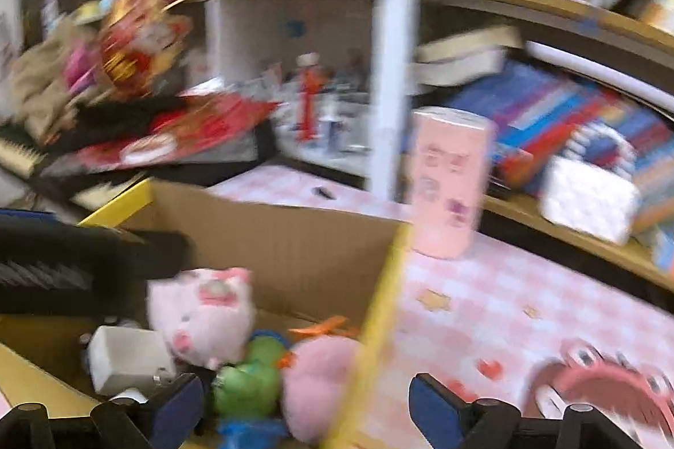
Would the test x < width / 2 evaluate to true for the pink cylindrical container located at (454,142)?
no
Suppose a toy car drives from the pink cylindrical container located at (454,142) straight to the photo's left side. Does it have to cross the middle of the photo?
yes
